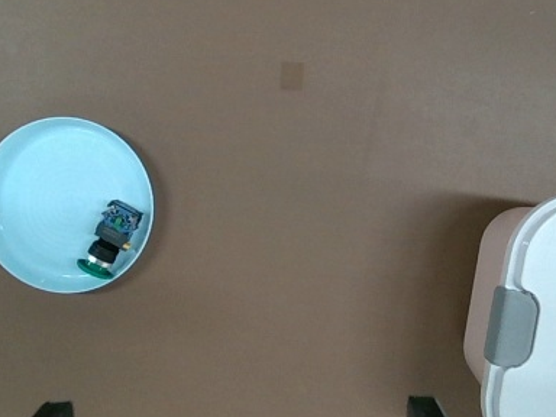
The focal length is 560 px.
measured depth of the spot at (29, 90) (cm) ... 59.1
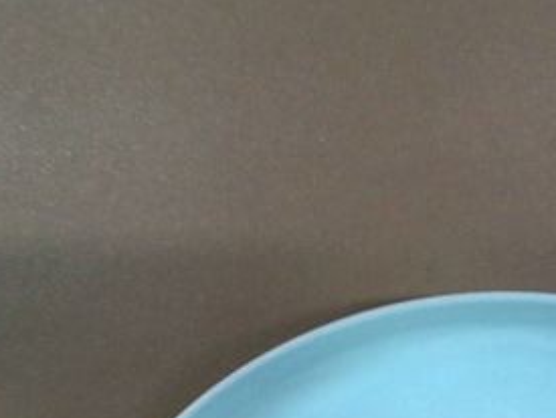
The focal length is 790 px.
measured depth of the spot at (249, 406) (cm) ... 16.0
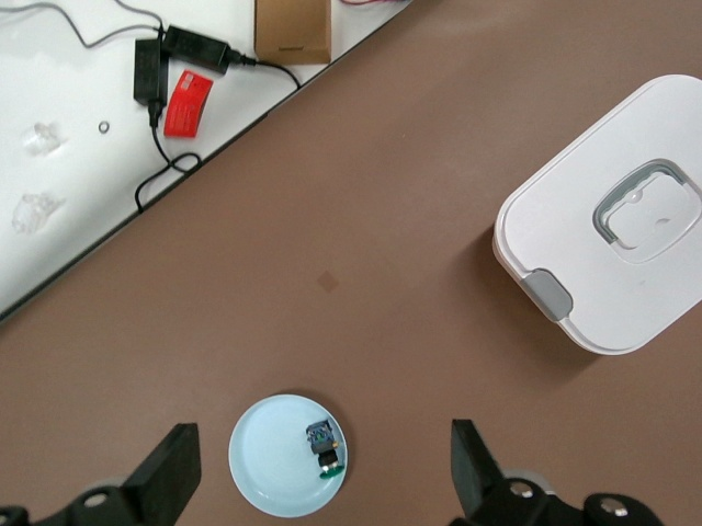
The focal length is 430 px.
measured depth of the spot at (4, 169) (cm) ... 75.2
